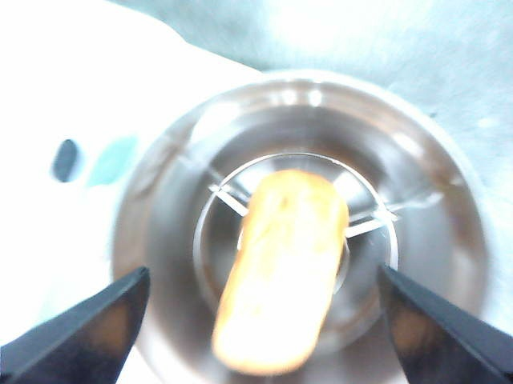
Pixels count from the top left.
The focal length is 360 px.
What's the approach distance from the fingertips to the potato at (281, 268)?
0.024 m.

If the jaws kept going straight ahead, would they pass within 0.03 m of the potato at (281, 268)?
Yes.

